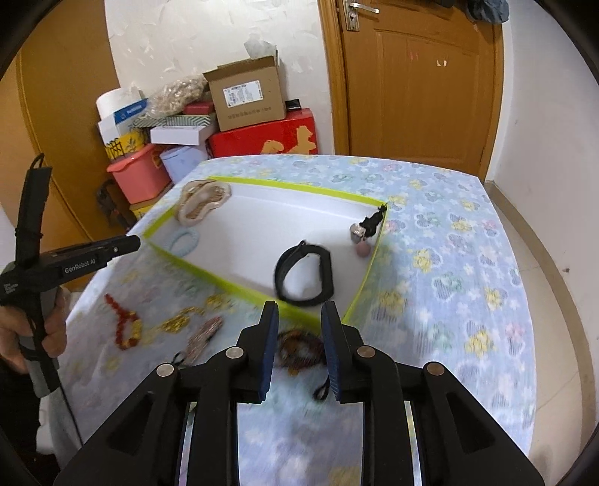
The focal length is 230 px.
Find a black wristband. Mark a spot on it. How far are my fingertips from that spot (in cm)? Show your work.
Where the fingertips would meet: at (300, 313), depth ~ 12.9 cm
Black wristband: at (298, 252), depth ~ 22.3 cm
Ahead = object depth - fingertip depth = 22.3 - 12.9 = 9.4 cm
Right of the fingertips ~ -0.1 cm
Down from the fingertips ~ -3.5 cm
Total distance = sqrt(ahead**2 + right**2 + down**2) = sqrt(9.4**2 + (-0.1)**2 + (-3.5)**2) = 10.0 cm
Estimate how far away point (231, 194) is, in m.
0.34
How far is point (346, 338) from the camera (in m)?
0.09
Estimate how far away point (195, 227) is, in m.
0.30
